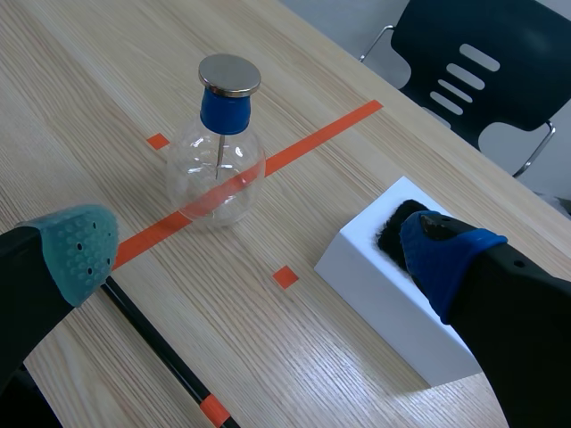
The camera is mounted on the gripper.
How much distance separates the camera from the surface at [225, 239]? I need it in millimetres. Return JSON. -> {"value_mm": 360}
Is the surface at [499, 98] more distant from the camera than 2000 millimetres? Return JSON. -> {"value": false}
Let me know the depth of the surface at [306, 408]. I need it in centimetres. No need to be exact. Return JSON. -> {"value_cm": 29}
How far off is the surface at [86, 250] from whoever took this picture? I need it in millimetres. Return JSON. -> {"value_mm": 94}
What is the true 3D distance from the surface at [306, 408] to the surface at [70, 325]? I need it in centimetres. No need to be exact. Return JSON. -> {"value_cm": 21}
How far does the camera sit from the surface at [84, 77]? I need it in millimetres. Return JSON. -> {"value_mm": 437}
